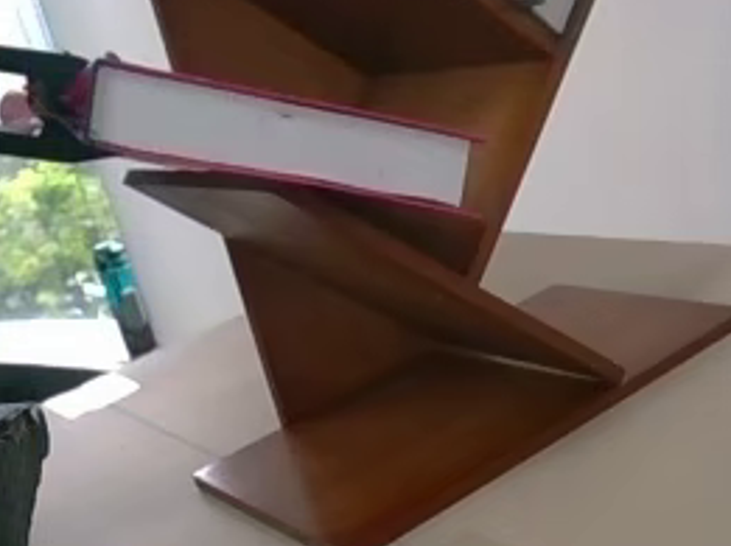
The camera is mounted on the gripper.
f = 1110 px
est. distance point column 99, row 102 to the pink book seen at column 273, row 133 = 0.068 metres
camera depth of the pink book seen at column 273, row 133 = 0.436 metres
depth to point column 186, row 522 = 0.574 metres
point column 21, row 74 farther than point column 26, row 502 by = 0.327 metres
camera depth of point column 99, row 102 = 0.412 metres
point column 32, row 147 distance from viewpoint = 0.423 metres
